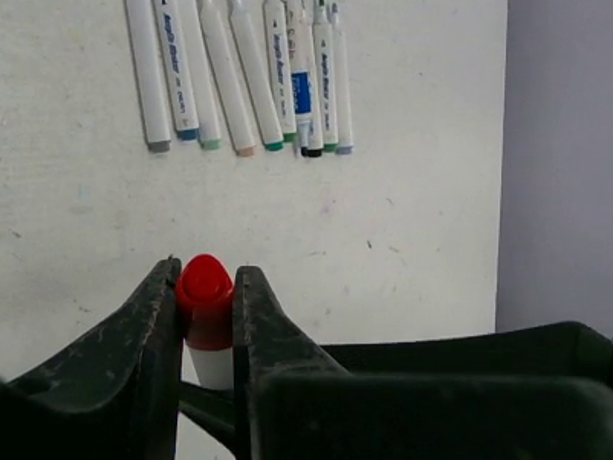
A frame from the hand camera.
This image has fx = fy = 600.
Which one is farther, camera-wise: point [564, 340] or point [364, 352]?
point [364, 352]
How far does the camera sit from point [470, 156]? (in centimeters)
65.4 centimeters
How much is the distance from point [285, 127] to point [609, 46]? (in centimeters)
45.9 centimeters
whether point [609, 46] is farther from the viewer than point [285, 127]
yes
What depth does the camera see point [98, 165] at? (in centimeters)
30.9 centimeters
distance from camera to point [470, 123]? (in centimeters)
64.6 centimeters
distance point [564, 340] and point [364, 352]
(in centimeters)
5.5 centimeters
